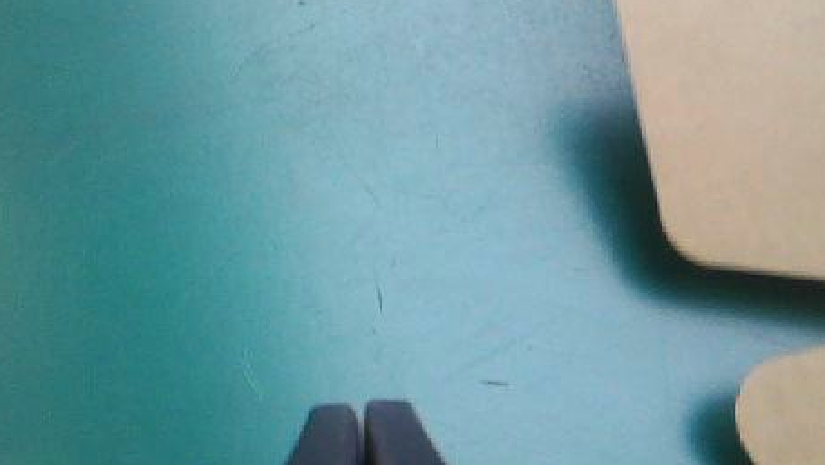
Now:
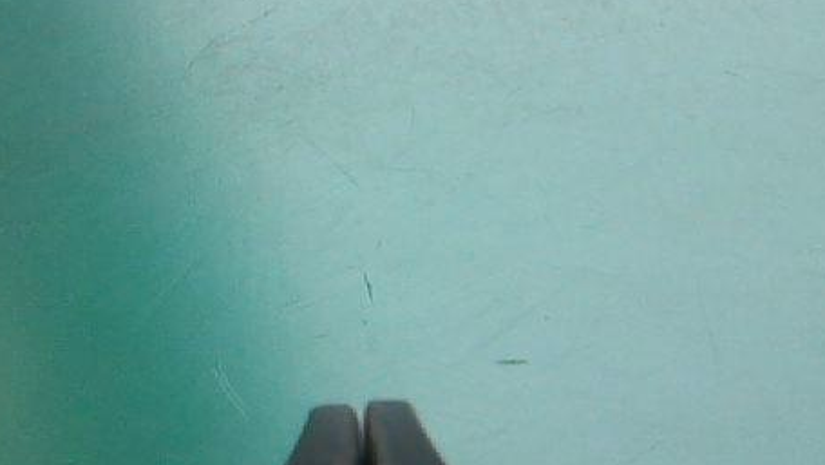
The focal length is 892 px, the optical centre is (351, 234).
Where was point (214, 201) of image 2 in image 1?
[251, 204]
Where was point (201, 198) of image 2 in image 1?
[240, 199]
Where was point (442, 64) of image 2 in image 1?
[468, 96]
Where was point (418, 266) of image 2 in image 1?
[425, 287]
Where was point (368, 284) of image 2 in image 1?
[379, 299]
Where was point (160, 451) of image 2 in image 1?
[188, 426]
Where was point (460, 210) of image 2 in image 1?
[467, 240]
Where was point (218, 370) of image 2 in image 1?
[242, 360]
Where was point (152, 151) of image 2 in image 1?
[199, 148]
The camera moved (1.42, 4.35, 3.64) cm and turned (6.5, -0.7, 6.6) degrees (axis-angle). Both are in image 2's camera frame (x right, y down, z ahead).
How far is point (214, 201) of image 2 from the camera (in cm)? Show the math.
In image 1: (251, 204)
Lens distortion: small
Without the rotation = (251, 204) rotated by (-6.5, 0.7, -6.6) degrees = (265, 316)
Shift in y = 316 − 201 = 115 px
Pixels from centre = 316 − 234 = 82 px
Depth = (focal length × move down − pixels from centre × move ahead) ÷ shift = (892 × 4.35 − 82 × 3.64) ÷ 115 = (3880.2 − 298.48) ÷ 115 = 3581.72 ÷ 115 = 31.1 cm
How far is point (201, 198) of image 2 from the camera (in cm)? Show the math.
In image 1: (240, 199)
Lens distortion: small
Without the rotation = (240, 199) rotated by (-6.5, 0.7, -6.6) degrees = (253, 312)
Shift in y = 312 − 198 = 114 px
Pixels from centre = 312 − 234 = 78 px
Depth = (focal length × move down − pixels from centre × move ahead) ÷ shift = (892 × 4.35 − 78 × 3.64) ÷ 114 = (3880.2 − 283.92) ÷ 114 = 3596.28 ÷ 114 = 31.5 cm
